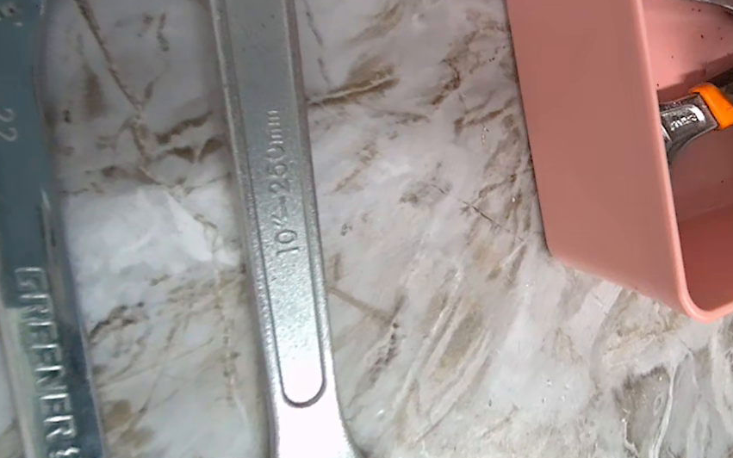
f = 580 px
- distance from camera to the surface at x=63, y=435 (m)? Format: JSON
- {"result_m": 0.192}
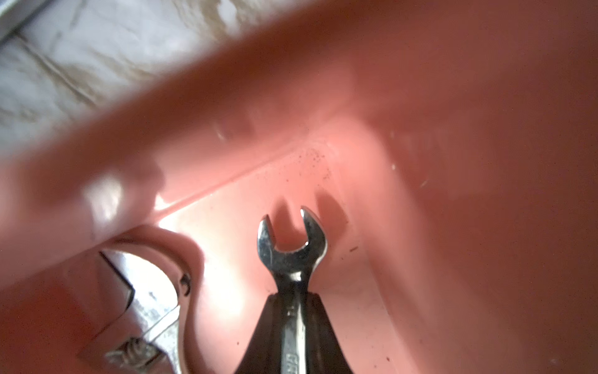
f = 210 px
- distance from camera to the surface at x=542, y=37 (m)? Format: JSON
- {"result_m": 0.089}
